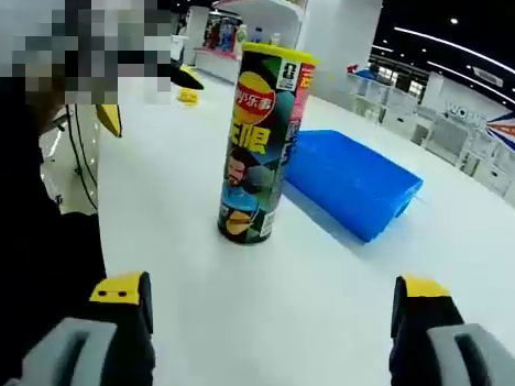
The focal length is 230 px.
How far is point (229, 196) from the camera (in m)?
0.24
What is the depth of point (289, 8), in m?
1.06
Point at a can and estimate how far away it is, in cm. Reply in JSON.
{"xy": [272, 92], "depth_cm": 18.2}
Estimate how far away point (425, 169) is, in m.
0.67
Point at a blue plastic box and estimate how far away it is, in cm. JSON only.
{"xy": [348, 178], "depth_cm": 30.6}
